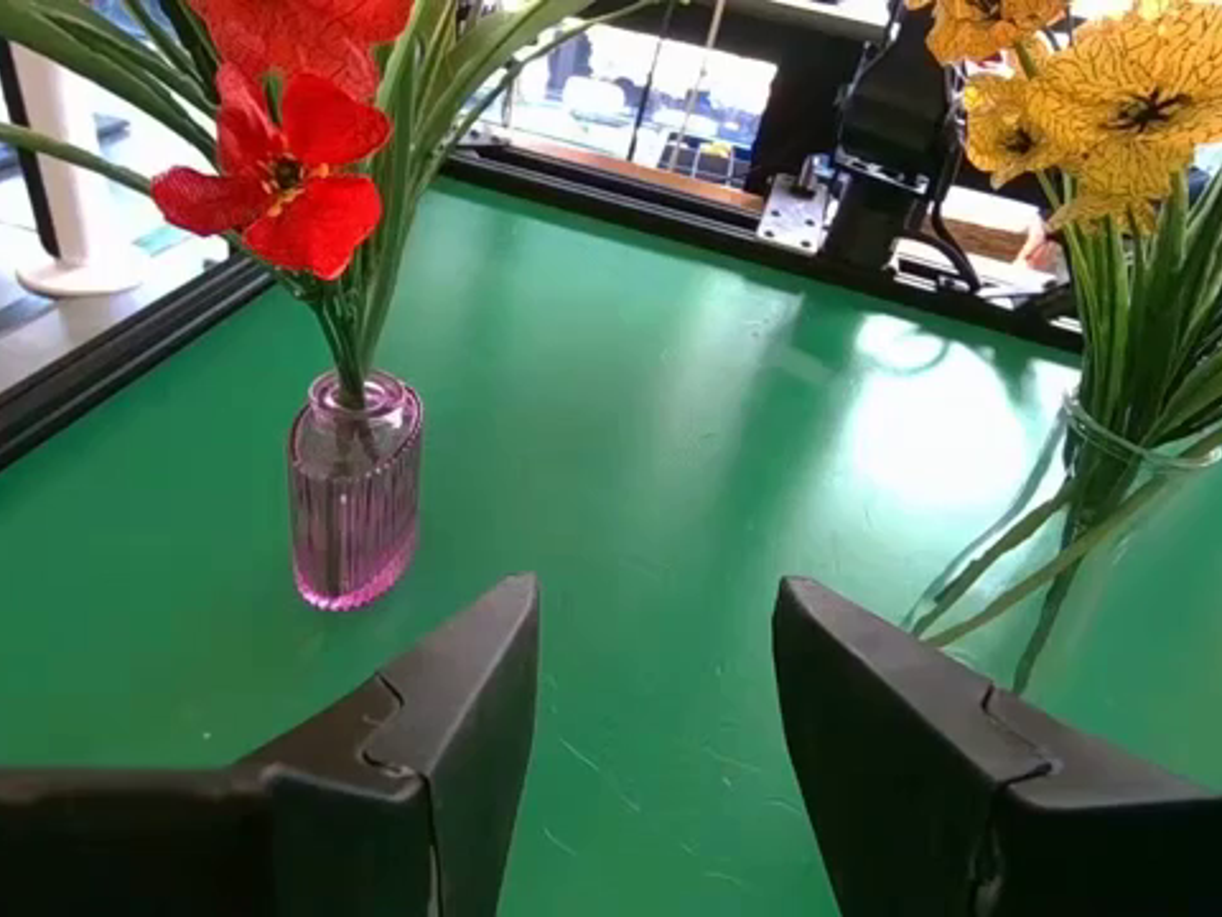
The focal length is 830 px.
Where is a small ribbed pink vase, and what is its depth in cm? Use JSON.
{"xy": [355, 444], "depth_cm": 28.5}
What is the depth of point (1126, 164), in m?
0.166
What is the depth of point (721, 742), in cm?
29.9
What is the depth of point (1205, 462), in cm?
23.3
